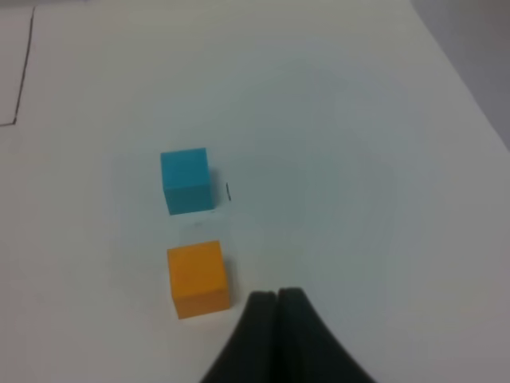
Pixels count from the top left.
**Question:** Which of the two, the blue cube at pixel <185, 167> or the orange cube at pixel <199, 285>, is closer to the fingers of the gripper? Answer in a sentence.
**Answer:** That's the orange cube.

